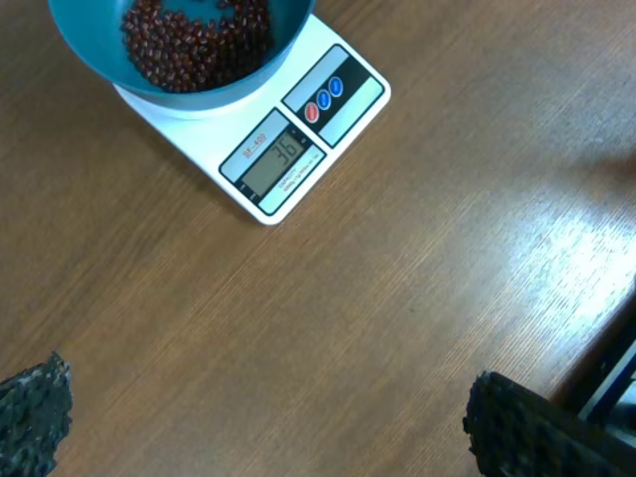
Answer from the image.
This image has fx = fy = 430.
- How far up or down in the gripper frame must the TCP shift to be aligned with the blue bowl at (88, 19)? (in mm) Positive means down.
= -79
- Operator check: the blue bowl at (88, 19) left or right of TCP?
= left
- Figure out the distance from the fingertips to the white scale at (265, 143). (in mm)
= 261
